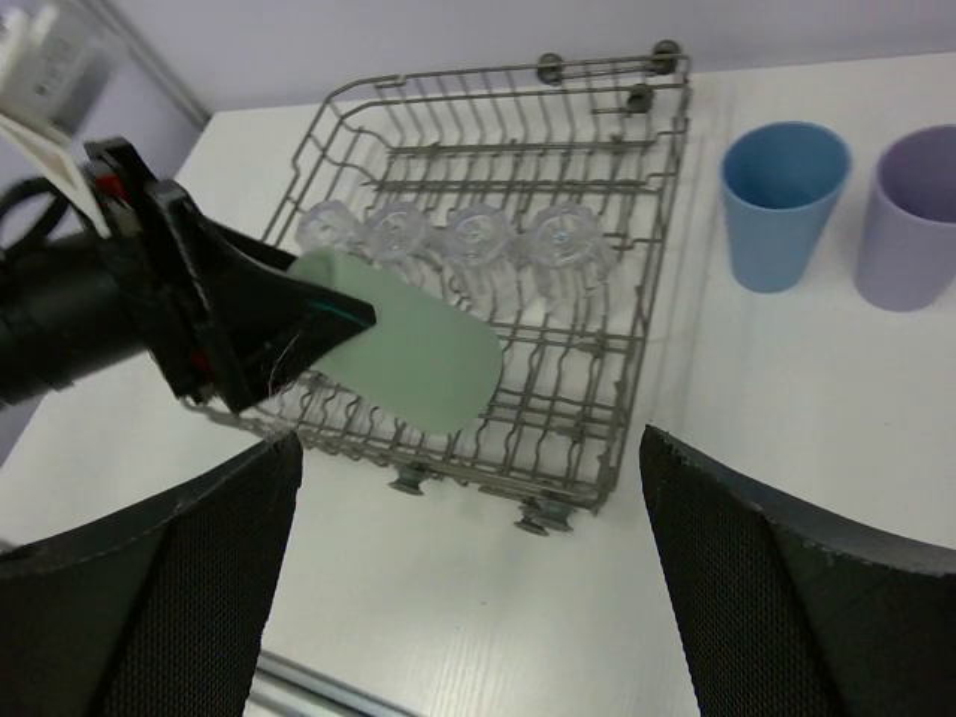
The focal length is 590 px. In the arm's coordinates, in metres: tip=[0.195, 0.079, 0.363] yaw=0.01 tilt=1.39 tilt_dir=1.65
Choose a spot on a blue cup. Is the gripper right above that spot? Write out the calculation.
Blue cup: at (784, 172)
Where the gripper would land: (624, 600)
Gap right in the image ≈ 0.177 m
Gap up in the image ≈ 0.305 m
Image right, in the arm's axes = (cos(yaw), sin(yaw)) = (cos(0.01), sin(0.01)) = (1.000, 0.010)
Image up, in the arm's axes = (-sin(yaw), cos(yaw)) = (-0.010, 1.000)
Move = gap right · image right + gap up · image up = 0.177 · (1.000, 0.010) + 0.305 · (-0.010, 1.000) = (0.174, 0.307) m
New position = tip + move = (0.195, 0.079) + (0.174, 0.307) = (0.369, 0.386) m
Length of the move = √(0.174² + 0.307²) = 0.353 m
Lined up (within 0.02 m)? 0.353 ≥ 0.02, so no
